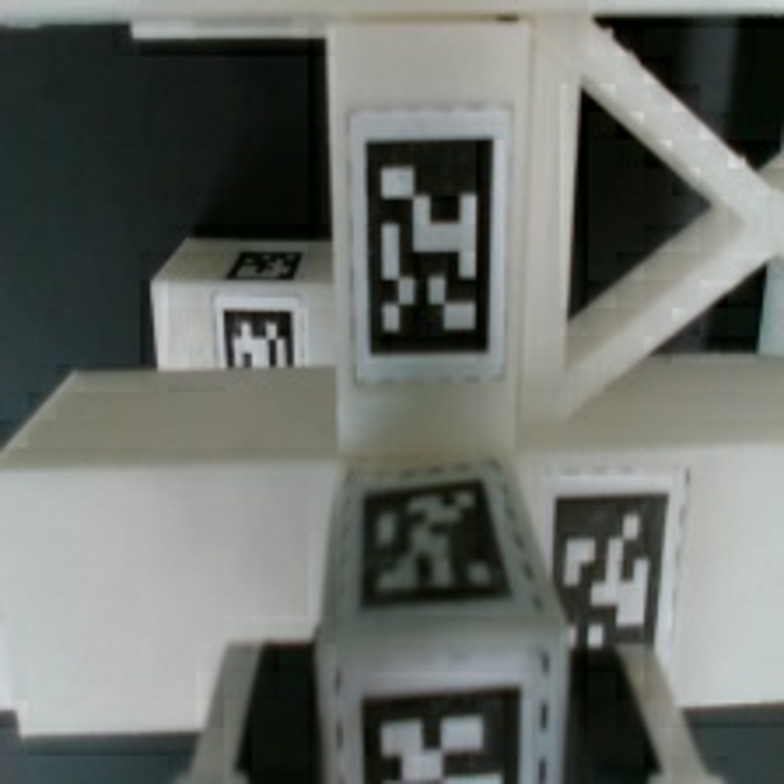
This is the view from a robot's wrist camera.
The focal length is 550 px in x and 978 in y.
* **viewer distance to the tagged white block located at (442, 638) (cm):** 6.2
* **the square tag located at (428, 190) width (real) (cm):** 2.3
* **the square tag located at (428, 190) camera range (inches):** 3.4
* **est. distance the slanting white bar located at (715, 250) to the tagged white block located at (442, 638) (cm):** 6.8
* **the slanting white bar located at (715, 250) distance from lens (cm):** 9.7
